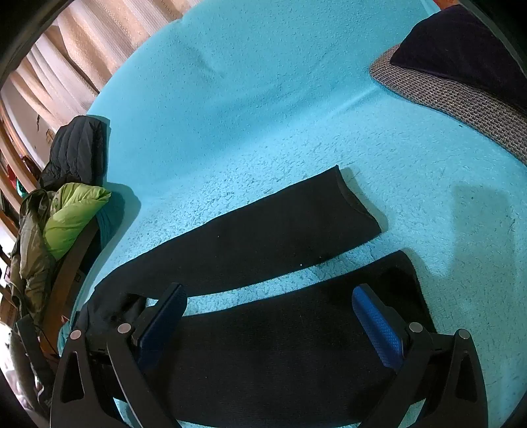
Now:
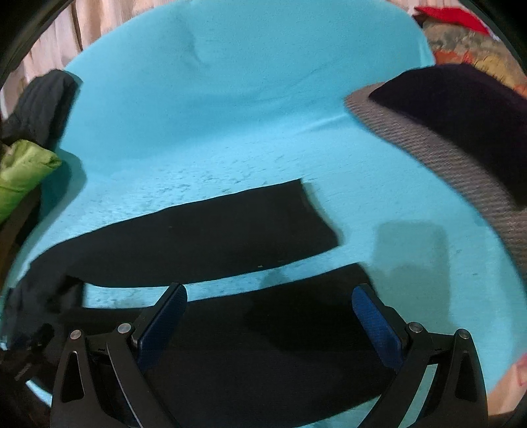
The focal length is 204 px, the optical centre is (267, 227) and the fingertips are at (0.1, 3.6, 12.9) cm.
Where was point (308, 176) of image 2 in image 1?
[346, 160]
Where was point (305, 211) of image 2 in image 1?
[341, 200]
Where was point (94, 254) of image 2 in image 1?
[152, 271]
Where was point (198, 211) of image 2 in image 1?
[240, 216]
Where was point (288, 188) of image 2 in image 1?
[325, 178]
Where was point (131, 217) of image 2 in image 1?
[184, 232]
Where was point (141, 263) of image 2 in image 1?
[193, 274]
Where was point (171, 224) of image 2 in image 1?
[217, 233]
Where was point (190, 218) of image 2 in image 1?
[233, 224]
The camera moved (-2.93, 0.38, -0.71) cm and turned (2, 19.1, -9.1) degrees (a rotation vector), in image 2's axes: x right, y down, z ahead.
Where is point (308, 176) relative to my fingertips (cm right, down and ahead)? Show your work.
In image 1: (346, 160)
Lens distortion: too large to triangulate
Depth by eye ≈ 29.6 cm
Right of the camera ≈ 6.1 cm
Down from the camera ≈ -7.6 cm
From the fingertips = (right, down, depth) - fingertips = (6.1, -7.6, 29.6) - (0.1, 3.6, 12.9) = (6.0, -11.2, 16.7) cm
Between the fingers? no
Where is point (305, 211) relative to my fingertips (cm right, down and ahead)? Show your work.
In image 1: (341, 200)
Lens distortion: too large to triangulate
Depth by eye ≈ 21.7 cm
Right of the camera = (x - centre x) * depth / focal length = (305 - 267) * 21.7 / 204 = 4.0 cm
Down from the camera = (y - centre y) * depth / focal length = (211 - 227) * 21.7 / 204 = -1.7 cm
From the fingertips = (right, down, depth) - fingertips = (4.0, -1.7, 21.7) - (0.1, 3.6, 12.9) = (3.9, -5.3, 8.8) cm
Between the fingers? no
